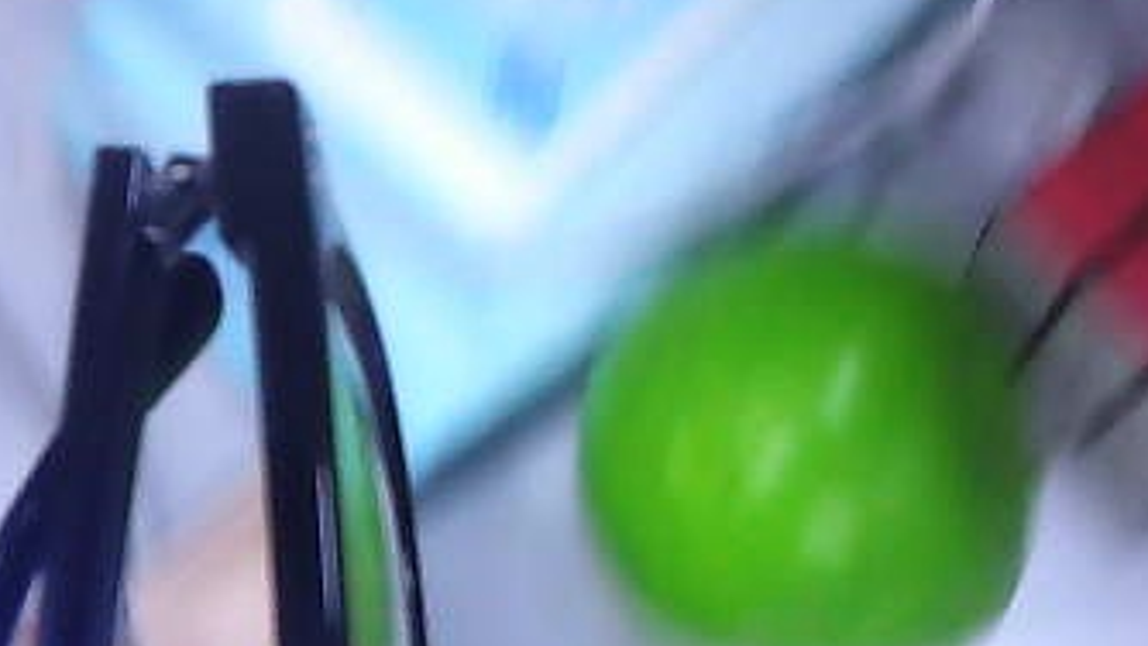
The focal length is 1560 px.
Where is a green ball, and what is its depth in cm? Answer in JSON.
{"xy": [809, 479], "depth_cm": 23.8}
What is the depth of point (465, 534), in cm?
32.1
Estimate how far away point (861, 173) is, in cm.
30.8
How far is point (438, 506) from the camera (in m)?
0.32
